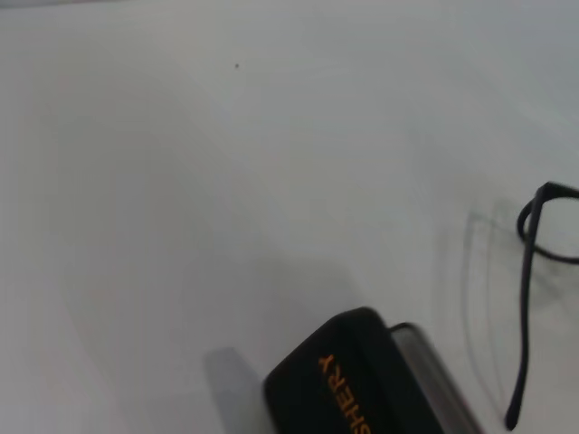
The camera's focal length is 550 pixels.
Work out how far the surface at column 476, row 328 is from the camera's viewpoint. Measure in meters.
It's 0.320 m away.
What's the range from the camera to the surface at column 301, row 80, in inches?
15.5 in from the camera.
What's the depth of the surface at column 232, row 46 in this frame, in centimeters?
38.5 cm, roughly.
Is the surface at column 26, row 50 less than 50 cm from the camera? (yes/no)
yes
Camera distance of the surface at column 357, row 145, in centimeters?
Its depth is about 37.5 cm.
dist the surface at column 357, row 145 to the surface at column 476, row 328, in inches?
~5.5 in
